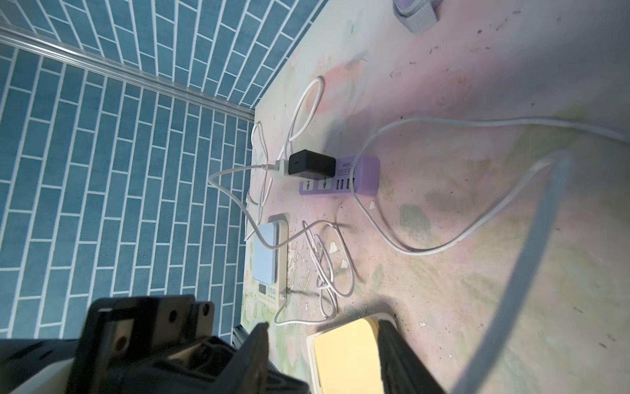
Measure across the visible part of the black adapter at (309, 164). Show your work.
True span ≈ 6.8 cm
Opposite edges: (288, 161), (335, 168)
Span in pixels = √((335 − 288)² + (168 − 161)²) = 48 px
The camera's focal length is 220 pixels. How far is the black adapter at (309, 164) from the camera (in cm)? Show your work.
Depth = focal length × true span ÷ span in pixels = 220 × 6.8 ÷ 48 = 31.2 cm
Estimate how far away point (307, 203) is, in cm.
43.5
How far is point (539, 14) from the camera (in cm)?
17.3
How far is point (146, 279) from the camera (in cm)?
64.4
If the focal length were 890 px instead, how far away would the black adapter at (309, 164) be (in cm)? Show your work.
Depth = focal length × true span ÷ span in pixels = 890 × 6.8 ÷ 48 = 126.1 cm
